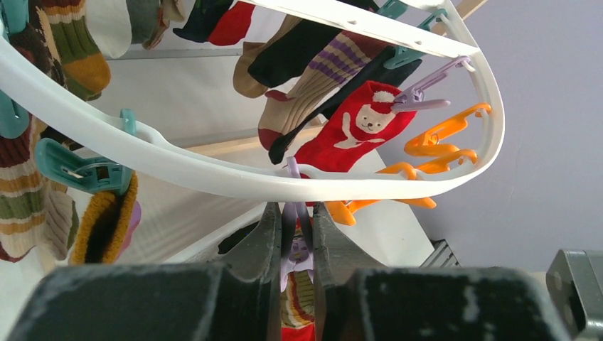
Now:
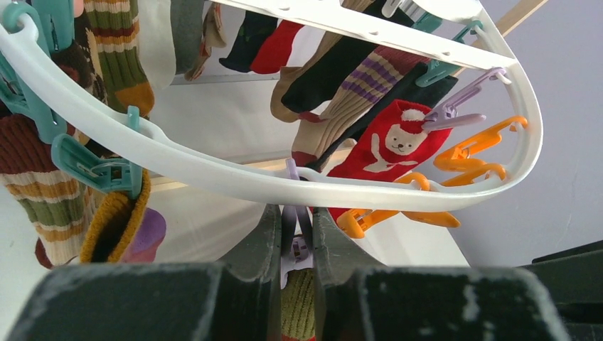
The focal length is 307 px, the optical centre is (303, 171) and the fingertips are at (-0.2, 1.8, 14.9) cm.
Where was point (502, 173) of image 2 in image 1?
[474, 158]
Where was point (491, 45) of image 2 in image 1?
[455, 33]
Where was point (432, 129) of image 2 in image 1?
[401, 110]
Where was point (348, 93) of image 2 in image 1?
[316, 73]
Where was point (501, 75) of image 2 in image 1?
[466, 63]
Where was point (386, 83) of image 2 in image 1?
[352, 64]
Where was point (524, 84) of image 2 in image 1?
[486, 72]
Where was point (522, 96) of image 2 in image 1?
[485, 84]
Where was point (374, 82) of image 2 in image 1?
[341, 62]
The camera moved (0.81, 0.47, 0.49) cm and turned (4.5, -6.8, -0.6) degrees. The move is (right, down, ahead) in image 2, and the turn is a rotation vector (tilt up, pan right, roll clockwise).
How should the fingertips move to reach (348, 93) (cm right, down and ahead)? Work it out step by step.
In image 1: (316, 73)
Lens distortion: small
With the camera's turn undone = (316, 73) rotated by (-4.5, 6.8, 0.6) degrees = (353, 98)
Disparity in x = 353 − 348 = 5 px, too small to triangulate
Estimated depth ≈ 30.5 cm
Right of the camera = (x − centre x) × depth / focal length = (348 − 303) × 30.5 / 307 = 4.5 cm
Down from the camera = (y − centre y) × depth / focal length = (93 − 171) × 30.5 / 307 = -7.7 cm
From the fingertips = (right, down, depth) − fingertips = (4.5, -7.7, 30.5) − (-0.2, 1.8, 14.9) = (4.7, -9.5, 15.6) cm
Is that point where the fingertips would close? no
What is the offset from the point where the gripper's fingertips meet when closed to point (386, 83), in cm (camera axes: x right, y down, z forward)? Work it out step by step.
In image 1: (352, 64)
Lens distortion: small
With the camera's turn undone = (352, 64) rotated by (-4.5, 6.8, 0.6) degrees = (390, 89)
Disparity in y = 89 − 83 = 6 px, too small to triangulate
Estimated depth ≈ 28.8 cm
Right of the camera = (x − centre x) × depth / focal length = (386 − 303) × 28.8 / 307 = 7.8 cm
Down from the camera = (y − centre y) × depth / focal length = (83 − 171) × 28.8 / 307 = -8.3 cm
From the fingertips = (right, down, depth) − fingertips = (7.8, -8.3, 28.8) − (-0.2, 1.8, 14.9) = (8.0, -10.1, 13.9) cm
Is that point where the fingertips would close? no
